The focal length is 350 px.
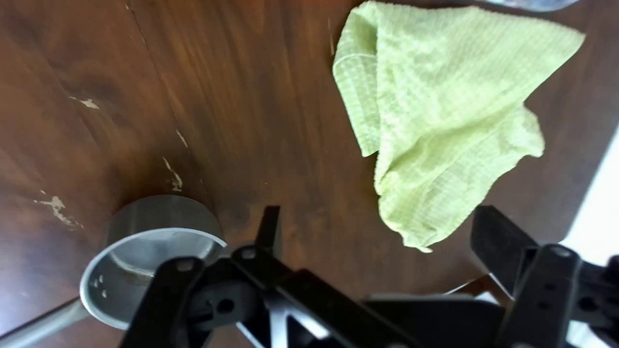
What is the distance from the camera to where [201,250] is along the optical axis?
1.522ft

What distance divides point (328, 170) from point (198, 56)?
22.0cm

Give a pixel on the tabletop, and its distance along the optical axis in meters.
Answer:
(251, 121), 0.402 meters

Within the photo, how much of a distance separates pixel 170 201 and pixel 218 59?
17.0 cm

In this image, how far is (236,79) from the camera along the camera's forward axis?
371mm

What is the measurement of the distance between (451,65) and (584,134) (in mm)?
432

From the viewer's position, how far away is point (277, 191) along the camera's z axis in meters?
0.471

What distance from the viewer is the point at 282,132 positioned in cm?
42.4

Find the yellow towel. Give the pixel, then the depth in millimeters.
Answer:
[449,97], 445 millimeters

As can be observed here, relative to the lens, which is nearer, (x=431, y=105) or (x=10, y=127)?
(x=10, y=127)

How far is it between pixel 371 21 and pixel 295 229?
11.69 inches

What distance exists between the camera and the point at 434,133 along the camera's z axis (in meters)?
0.491

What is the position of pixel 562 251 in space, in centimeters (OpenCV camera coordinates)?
(8.1, 2.4, 11.5)

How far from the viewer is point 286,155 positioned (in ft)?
1.456

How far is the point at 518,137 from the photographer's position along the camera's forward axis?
55.1 centimetres

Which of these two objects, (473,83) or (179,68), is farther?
(473,83)

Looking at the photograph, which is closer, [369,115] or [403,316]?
[403,316]

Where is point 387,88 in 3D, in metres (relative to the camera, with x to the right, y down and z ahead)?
(0.089, -0.103, 0.418)

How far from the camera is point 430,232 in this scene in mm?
586
